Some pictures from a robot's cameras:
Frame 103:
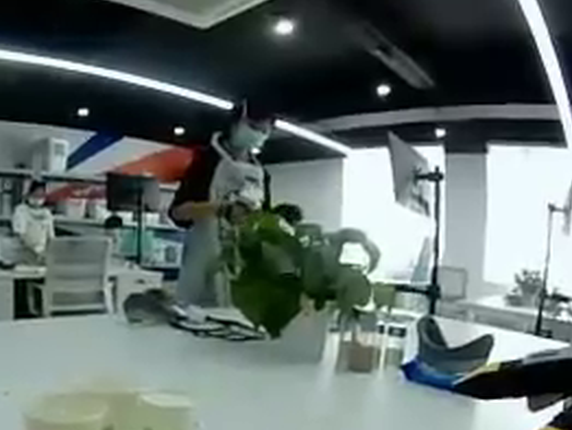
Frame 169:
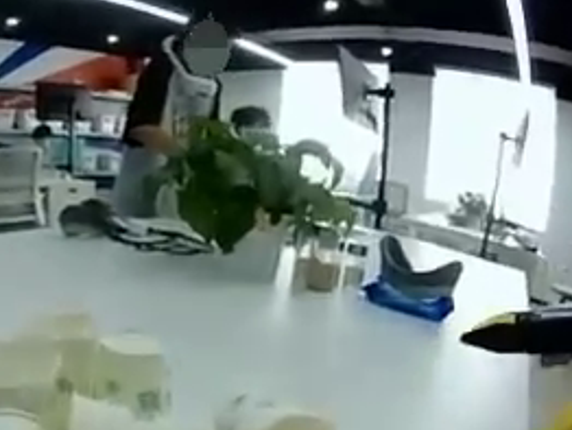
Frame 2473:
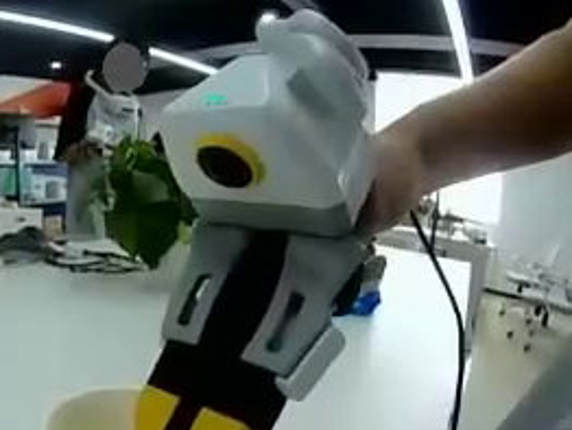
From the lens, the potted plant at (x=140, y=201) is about 0.8 metres away.
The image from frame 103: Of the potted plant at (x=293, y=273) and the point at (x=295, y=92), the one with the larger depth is the point at (x=295, y=92).
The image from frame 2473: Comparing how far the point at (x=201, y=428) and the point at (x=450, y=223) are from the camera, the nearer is the point at (x=201, y=428).
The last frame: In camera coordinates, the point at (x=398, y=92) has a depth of 5.7 metres.
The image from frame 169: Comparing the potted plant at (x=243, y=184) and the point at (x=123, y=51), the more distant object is the point at (x=123, y=51).
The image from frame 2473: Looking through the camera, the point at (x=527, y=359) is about 3.3 metres away.
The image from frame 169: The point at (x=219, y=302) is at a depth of 0.7 metres.
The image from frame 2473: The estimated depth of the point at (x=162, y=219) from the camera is 0.8 metres.
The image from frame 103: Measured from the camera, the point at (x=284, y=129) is 6.5 metres away.
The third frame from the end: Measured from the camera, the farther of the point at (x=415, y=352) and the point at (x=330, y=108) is the point at (x=330, y=108).
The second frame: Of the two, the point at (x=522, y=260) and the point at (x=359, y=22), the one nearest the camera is the point at (x=522, y=260).
